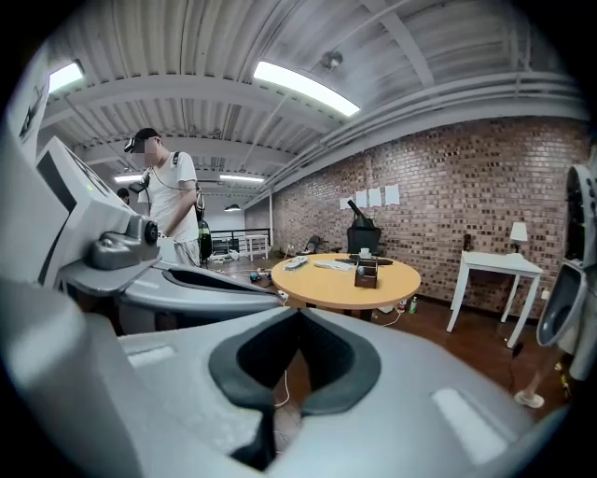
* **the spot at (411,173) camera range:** 1.60 m
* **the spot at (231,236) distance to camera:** 4.76 m
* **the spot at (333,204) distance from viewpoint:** 2.93 m
